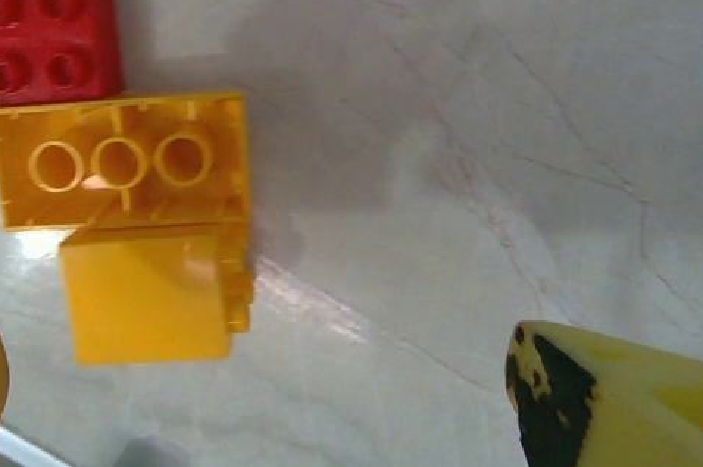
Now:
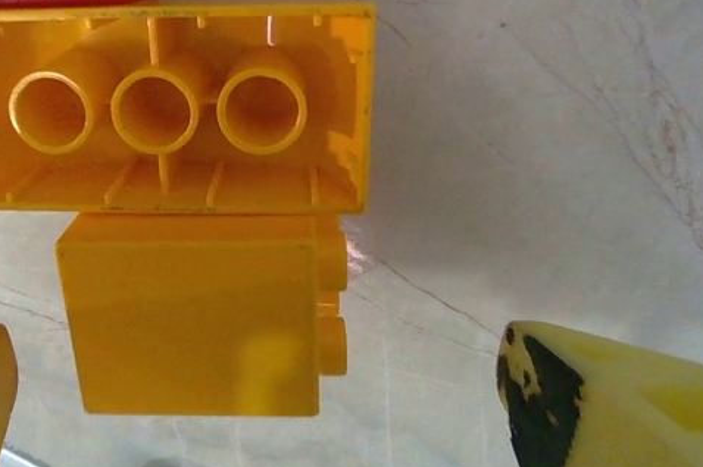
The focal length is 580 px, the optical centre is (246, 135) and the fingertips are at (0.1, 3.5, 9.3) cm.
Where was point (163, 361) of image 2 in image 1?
[126, 324]
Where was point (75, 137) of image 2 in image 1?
[71, 181]
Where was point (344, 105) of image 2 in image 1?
[237, 154]
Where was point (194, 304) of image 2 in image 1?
[145, 282]
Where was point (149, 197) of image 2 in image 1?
[117, 218]
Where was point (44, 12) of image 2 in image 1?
[53, 106]
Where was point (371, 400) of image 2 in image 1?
[291, 378]
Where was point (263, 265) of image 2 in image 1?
[185, 253]
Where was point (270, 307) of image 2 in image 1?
[192, 281]
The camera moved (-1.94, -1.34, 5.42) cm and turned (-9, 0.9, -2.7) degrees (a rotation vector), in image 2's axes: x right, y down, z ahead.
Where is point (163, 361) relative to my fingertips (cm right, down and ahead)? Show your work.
In image 1: (126, 324)
Lens distortion: small
With the camera's turn undone = (126, 324) rotated by (9, -0.9, 2.7) degrees = (115, 222)
Shift in y = 222 − 361 = -139 px
Pixels from centre = 222 − 135 = 87 px
Depth = (focal length × move down − pixels from centre × move ahead) / shift = (580 × (-1.34) − 87 × 5.42) / (-139) = (-777.2 − 471.54) / (-139) = -1248.74 / (-139) = 9.0 cm
Right of the camera = (x − centre x) × depth / focal length = (163 − 246) × 9.0 / 580 = -1.3 cm
Down from the camera = (y − centre y) × depth / focal length = (361 − 135) × 9.0 / 580 = 3.5 cm
From the fingertips = (right, down, depth) − fingertips = (-1.3, 3.5, 9.0) − (0.1, 3.5, 9.3) = (-1.4, 0.0, -0.3) cm
Between the fingers? yes
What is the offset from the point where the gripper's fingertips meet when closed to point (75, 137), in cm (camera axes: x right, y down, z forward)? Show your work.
In image 1: (71, 181)
Lens distortion: small
With the camera's turn undone = (71, 181) rotated by (9, -0.9, 2.7) degrees = (61, 81)
Shift in y = 81 − 137 = -56 px
Pixels from centre = 81 − 135 = -54 px
Depth = (focal length × move down − pixels from centre × move ahead) / shift = (580 × (-1.34) − (-54) × 5.42) / (-56) = (-777.2 − (-292.68)) / (-56) = -484.52 / (-56) = 8.7 cm
Right of the camera = (x − centre x) × depth / focal length = (75 − 246) × 8.7 / 580 = -2.6 cm
Down from the camera = (y − centre y) × depth / focal length = (137 − 135) × 8.7 / 580 = 0.0 cm
From the fingertips = (right, down, depth) − fingertips = (-2.6, 0.0, 8.7) − (0.1, 3.5, 9.3) = (-2.7, -3.5, -0.6) cm
Between the fingers? no
